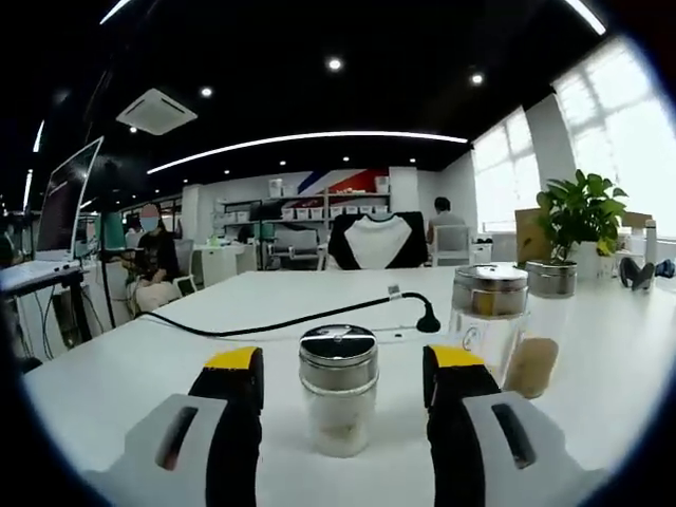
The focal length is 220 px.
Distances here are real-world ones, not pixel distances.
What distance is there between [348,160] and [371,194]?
3.378 feet

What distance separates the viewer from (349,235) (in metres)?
1.074

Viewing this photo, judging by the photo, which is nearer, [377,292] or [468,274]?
[468,274]

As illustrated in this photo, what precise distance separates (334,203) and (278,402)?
4929 millimetres

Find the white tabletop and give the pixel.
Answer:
(127, 370)

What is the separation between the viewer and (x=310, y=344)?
10.9 cm

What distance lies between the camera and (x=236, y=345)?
25.9 centimetres

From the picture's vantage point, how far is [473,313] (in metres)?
0.109

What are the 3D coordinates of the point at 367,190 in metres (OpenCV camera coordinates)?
(0.504, -1.392, 4.971)

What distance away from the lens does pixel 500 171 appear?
8.928 feet

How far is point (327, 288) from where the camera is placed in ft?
1.948

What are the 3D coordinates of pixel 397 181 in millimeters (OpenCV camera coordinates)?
(1218, -1624, 4883)

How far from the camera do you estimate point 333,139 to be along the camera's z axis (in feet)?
13.682

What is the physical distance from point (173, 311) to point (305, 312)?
0.957 feet

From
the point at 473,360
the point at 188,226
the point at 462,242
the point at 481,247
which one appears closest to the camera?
the point at 473,360

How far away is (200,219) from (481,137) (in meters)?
6.424

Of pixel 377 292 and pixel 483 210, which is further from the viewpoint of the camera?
pixel 483 210

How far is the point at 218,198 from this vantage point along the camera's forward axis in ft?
15.619
